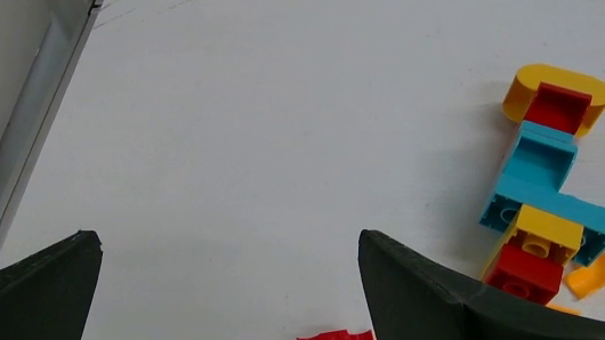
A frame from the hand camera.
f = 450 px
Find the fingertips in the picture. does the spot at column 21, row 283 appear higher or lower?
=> lower
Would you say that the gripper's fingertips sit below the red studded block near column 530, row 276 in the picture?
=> no
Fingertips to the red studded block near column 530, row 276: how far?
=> 19.2 centimetres
